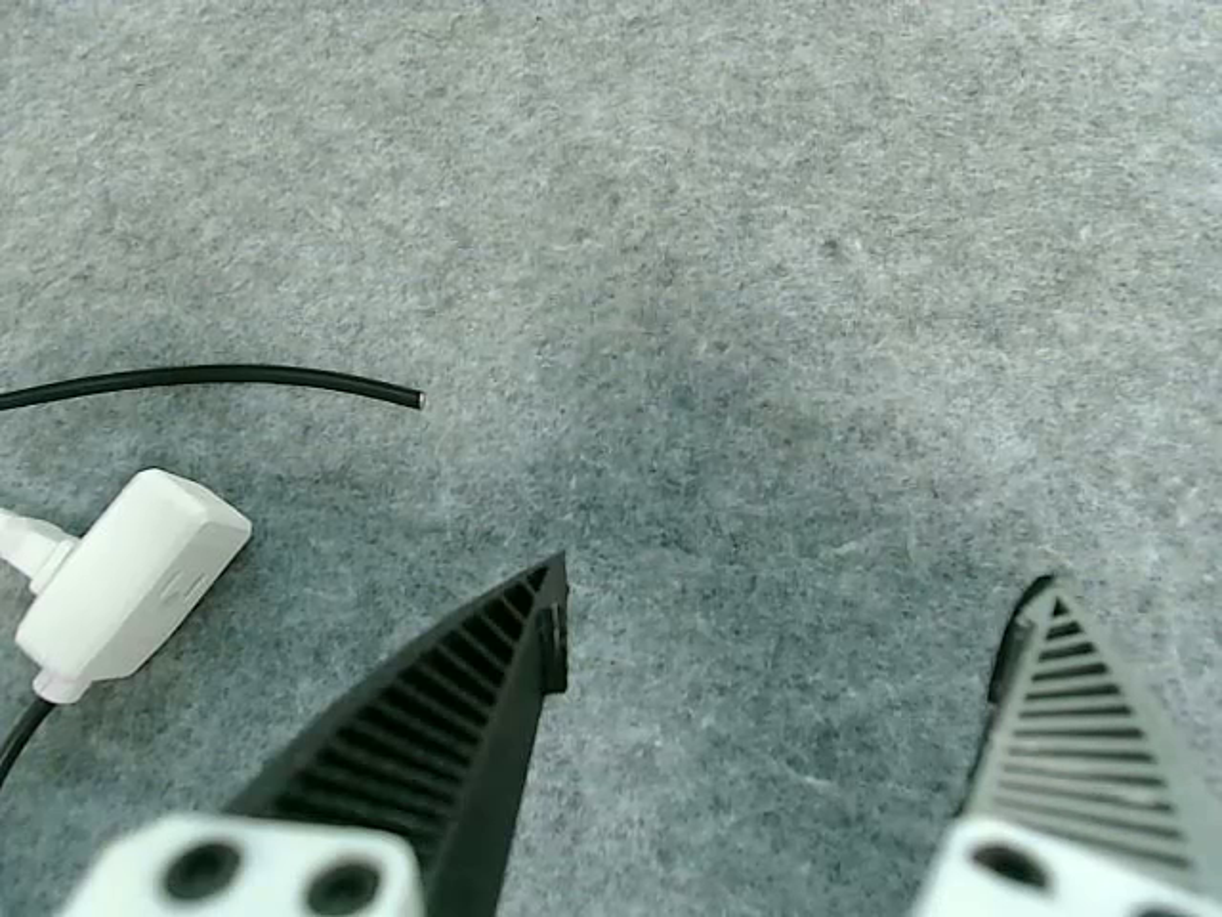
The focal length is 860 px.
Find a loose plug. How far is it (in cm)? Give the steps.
Location: (132, 572)
Opposite edges: (72, 550), (173, 632)
Apparent size = √((173 − 72)² + (632 − 550)²) = 130 px
True size ≈ 3.1 cm
Distance = focal length × true size ÷ apparent size = 860 × 3.1 ÷ 130 = 20.5 cm
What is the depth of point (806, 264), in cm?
24.2
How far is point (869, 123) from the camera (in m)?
0.260
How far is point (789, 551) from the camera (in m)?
0.211
